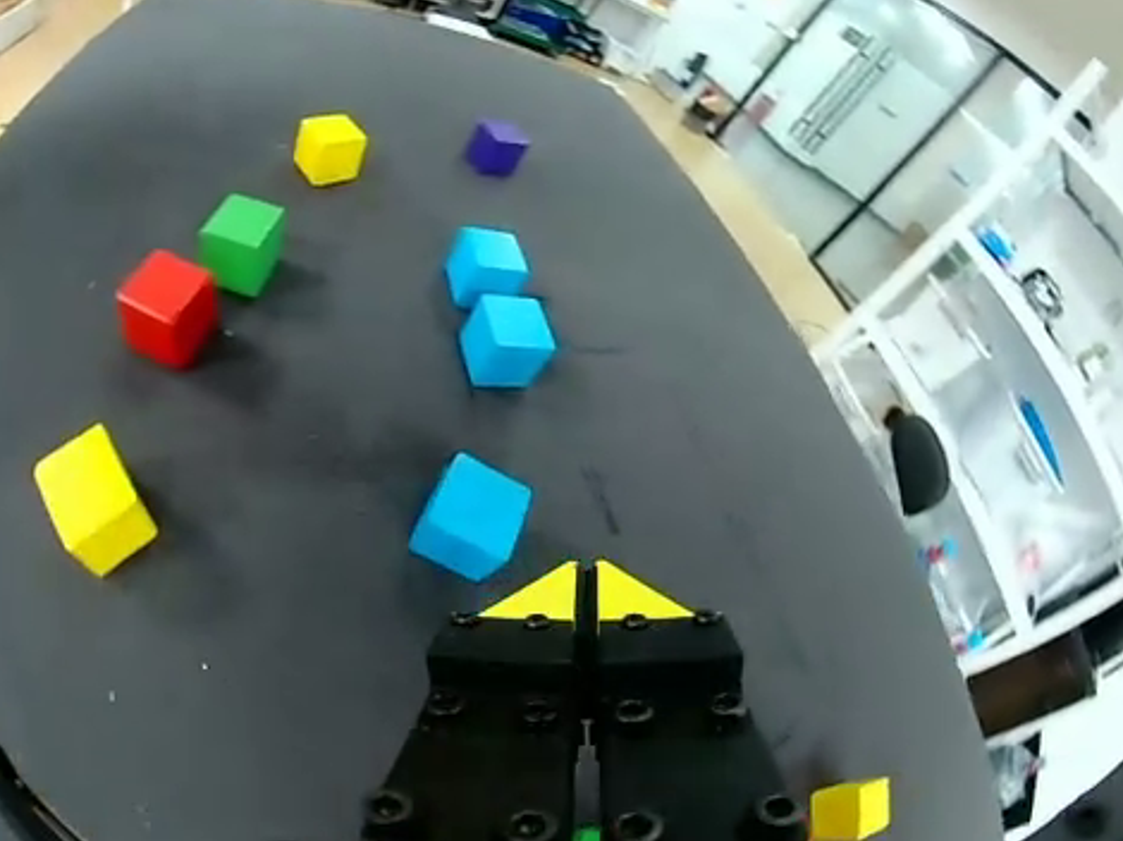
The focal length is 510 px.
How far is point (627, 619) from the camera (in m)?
0.081
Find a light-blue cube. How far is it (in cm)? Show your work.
Pixel: (471, 522)
Opposite edges: (431, 499), (515, 541)
Span in the image = √((515 - 431)² + (541 - 499)²) = 94 px
Actual span ≈ 3.0 cm
Distance = focal length · actual span / span in the image = 510 · 3.0 / 94 = 16.3 cm
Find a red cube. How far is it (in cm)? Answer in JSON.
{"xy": [185, 323], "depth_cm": 13.7}
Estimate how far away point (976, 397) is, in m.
1.380
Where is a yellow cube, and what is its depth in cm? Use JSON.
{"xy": [333, 144], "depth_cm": 22.7}
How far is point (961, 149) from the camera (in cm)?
244.6
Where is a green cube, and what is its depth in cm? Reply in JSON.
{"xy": [242, 235], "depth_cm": 16.2}
